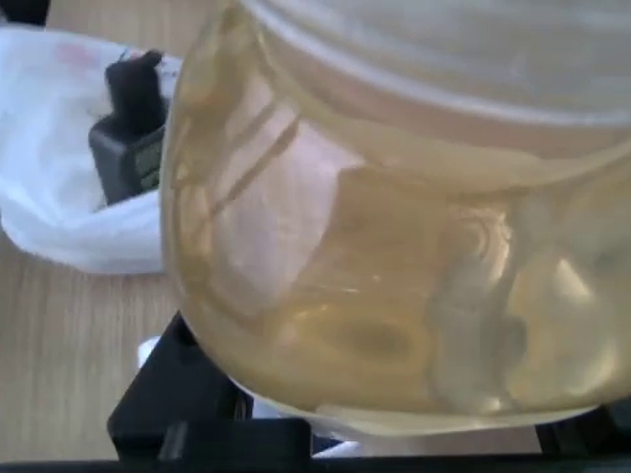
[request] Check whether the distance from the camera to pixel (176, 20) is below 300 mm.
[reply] Nope.
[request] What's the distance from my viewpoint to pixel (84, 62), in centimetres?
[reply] 33.5 cm.
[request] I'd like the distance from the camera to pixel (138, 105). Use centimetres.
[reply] 27.9 cm.
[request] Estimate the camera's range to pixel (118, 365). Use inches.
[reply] 11.4 in.
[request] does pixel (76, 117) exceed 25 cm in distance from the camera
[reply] Yep.
